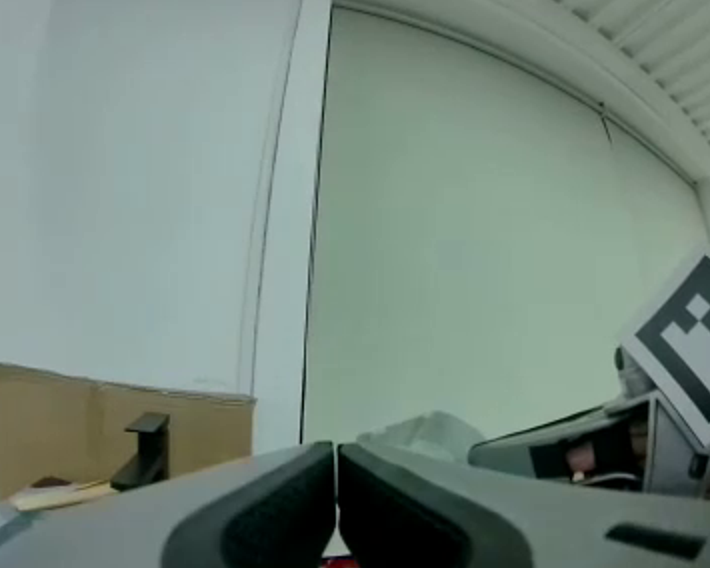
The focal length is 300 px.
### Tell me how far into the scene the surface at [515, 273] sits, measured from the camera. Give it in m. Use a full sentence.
From the lens, the surface at [515, 273] is about 1.083 m away.

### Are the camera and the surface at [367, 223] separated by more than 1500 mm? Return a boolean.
False

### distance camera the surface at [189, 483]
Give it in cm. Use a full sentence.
Relative to the camera, the surface at [189, 483] sits at a depth of 6.6 cm.

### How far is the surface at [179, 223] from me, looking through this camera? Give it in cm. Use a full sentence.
In camera coordinates, the surface at [179, 223] has a depth of 58.3 cm.

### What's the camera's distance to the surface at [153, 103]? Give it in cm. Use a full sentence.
The surface at [153, 103] appears at a camera distance of 62.0 cm.

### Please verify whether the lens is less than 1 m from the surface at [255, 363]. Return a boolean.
True

